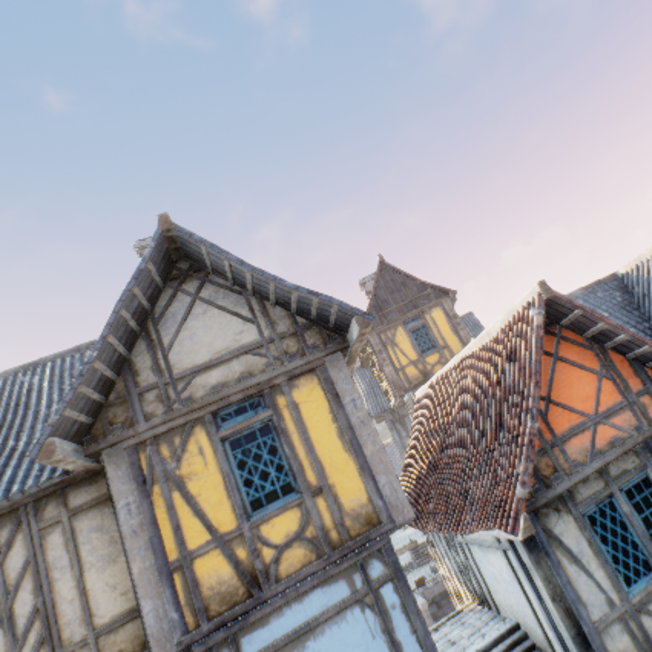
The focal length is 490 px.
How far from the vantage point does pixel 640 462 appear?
27.9 ft

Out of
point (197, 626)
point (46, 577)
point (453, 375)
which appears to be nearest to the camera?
point (197, 626)

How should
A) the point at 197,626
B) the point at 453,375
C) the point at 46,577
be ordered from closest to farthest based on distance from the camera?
1. the point at 197,626
2. the point at 46,577
3. the point at 453,375

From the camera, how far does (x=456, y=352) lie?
21.4m

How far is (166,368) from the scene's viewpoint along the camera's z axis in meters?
8.75

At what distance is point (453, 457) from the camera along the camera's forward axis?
11141mm

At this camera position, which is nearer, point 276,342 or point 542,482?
point 542,482

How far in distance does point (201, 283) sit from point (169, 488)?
135 inches

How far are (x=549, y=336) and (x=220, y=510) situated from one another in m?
6.23

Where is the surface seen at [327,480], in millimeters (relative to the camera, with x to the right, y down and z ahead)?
(86, 2456, 8411)

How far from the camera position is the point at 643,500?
8312mm

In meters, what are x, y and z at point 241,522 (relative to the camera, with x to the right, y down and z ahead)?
(-1.21, 2.92, 8.11)

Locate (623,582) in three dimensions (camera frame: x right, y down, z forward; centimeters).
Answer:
(479, 405, 790)

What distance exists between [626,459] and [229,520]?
6.81 meters

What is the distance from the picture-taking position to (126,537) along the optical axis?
802 centimetres

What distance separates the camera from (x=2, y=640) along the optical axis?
8350mm

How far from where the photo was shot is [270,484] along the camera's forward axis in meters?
8.35

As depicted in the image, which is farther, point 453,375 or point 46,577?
point 453,375

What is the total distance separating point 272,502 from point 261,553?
0.69 meters

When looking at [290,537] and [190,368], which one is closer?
[290,537]

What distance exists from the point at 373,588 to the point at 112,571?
410 cm

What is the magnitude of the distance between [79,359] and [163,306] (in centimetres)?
349

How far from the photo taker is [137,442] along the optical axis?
330 inches
